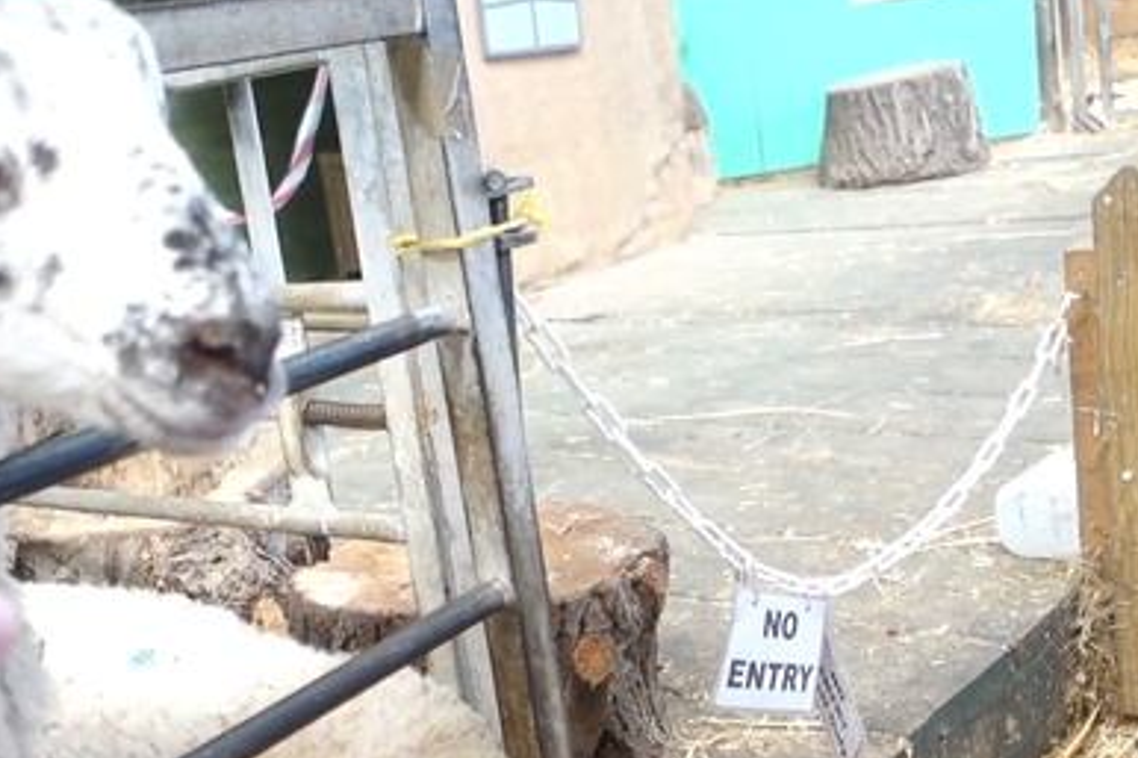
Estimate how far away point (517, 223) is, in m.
1.895
